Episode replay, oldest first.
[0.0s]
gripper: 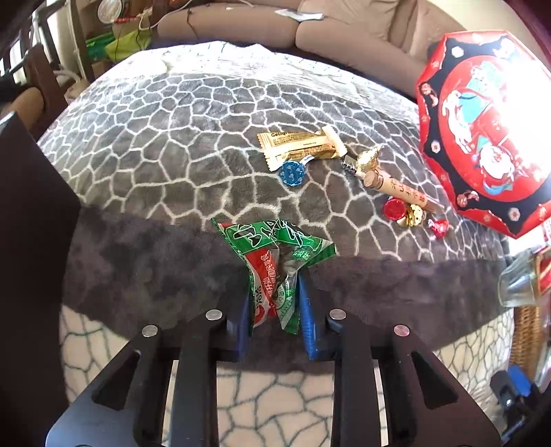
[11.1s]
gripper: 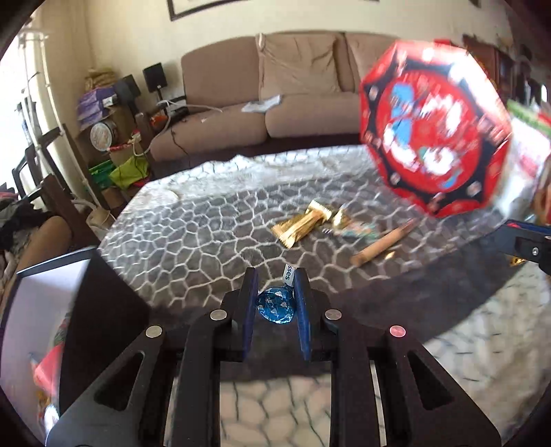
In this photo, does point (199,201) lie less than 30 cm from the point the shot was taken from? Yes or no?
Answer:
No
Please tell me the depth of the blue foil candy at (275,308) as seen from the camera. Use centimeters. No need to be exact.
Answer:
Approximately 11 cm
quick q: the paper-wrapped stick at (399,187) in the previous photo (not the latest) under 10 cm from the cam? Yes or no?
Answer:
No
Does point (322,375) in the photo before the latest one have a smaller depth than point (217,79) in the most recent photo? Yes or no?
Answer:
Yes
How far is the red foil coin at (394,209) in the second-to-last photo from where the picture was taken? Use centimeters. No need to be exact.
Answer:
Approximately 18 cm
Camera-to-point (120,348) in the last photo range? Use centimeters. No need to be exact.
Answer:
Approximately 14 cm
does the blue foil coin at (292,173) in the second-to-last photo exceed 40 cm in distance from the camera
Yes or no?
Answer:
No
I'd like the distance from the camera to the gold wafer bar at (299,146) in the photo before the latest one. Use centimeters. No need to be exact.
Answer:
Approximately 19 cm
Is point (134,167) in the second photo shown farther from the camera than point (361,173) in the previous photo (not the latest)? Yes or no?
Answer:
Yes
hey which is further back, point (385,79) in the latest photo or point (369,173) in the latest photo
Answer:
Point (369,173) in the latest photo
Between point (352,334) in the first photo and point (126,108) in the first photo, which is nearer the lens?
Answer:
Point (352,334) in the first photo
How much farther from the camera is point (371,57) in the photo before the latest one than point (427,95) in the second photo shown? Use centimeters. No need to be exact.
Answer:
40 cm
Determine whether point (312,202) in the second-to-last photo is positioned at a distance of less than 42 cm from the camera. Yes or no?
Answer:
Yes
